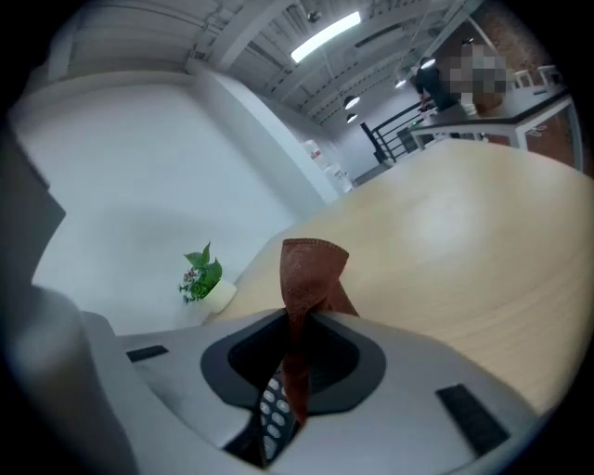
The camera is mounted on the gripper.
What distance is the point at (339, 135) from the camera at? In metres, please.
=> About 4.431 metres
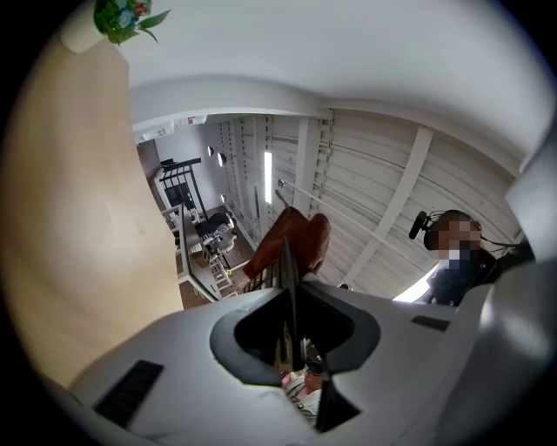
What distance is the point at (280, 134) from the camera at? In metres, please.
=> About 2.809 metres
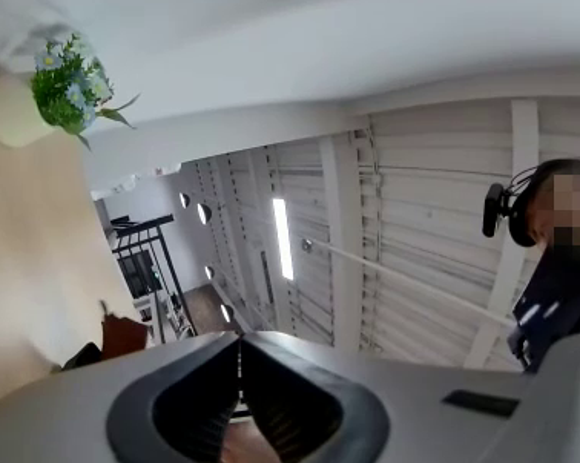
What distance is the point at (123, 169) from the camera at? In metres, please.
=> About 1.029 metres
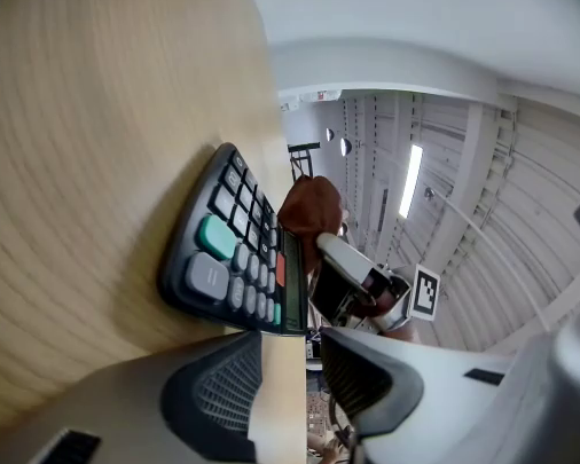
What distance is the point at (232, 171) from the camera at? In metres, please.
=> About 0.108 metres
